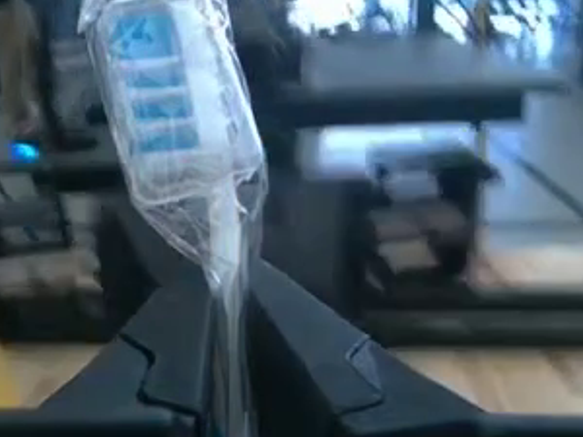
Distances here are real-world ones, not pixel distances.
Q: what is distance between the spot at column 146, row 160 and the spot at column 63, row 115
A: 89.5 centimeters
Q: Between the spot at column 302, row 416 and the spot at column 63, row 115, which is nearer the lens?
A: the spot at column 302, row 416
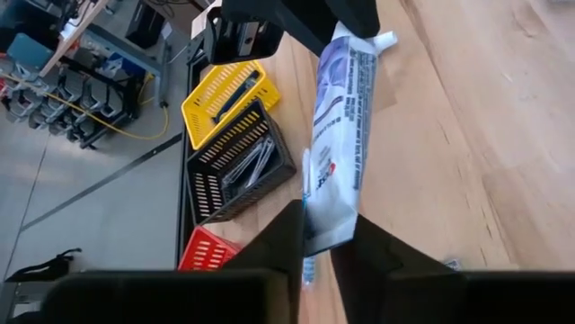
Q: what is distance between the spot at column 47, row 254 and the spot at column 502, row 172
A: 389.2 centimeters
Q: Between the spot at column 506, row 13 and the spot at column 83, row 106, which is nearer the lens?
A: the spot at column 506, row 13
